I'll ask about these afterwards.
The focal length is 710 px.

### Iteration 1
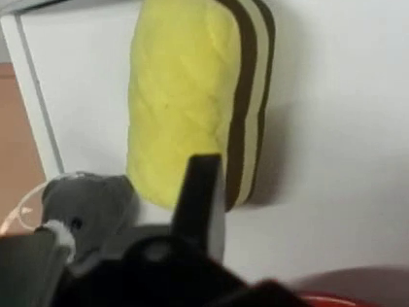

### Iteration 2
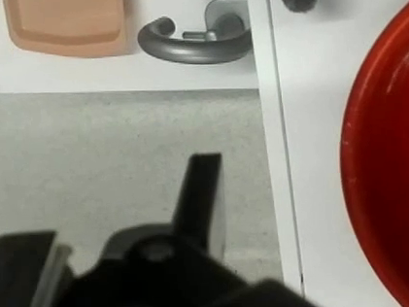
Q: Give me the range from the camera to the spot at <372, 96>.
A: 23.8 centimetres
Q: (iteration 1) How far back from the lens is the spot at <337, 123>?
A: 27.8 centimetres
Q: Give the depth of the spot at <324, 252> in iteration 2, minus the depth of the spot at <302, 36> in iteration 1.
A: 5.2 centimetres
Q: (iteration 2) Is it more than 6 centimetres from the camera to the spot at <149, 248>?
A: yep
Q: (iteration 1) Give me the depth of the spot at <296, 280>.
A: 30.5 centimetres
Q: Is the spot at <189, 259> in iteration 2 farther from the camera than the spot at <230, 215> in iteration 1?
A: nope
